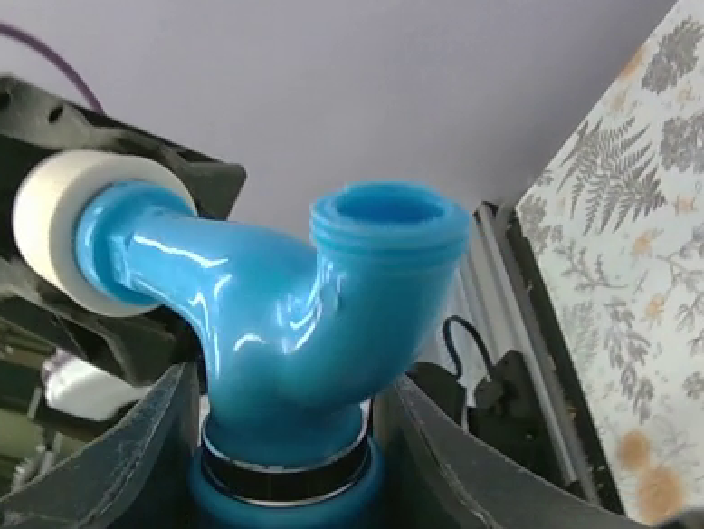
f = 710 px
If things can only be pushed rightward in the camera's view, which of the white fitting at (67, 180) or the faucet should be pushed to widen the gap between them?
The faucet.

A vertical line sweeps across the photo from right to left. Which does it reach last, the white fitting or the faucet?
The white fitting.

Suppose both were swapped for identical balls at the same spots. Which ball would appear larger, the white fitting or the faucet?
The faucet.

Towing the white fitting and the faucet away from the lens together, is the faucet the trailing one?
Yes.

